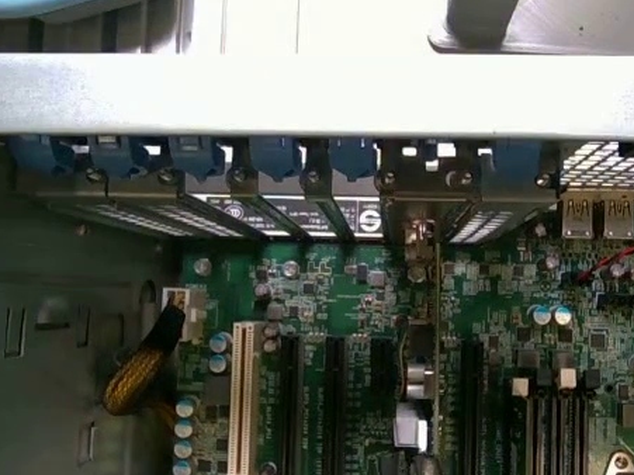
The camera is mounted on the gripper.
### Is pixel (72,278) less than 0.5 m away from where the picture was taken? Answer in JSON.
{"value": true}

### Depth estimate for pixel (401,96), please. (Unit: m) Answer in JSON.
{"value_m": 0.108}

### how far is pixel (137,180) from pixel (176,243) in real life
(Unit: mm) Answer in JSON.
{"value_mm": 114}

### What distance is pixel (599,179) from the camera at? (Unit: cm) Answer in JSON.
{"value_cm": 20.0}

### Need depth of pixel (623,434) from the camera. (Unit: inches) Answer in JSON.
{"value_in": 9.1}

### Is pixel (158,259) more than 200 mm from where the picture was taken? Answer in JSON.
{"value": true}

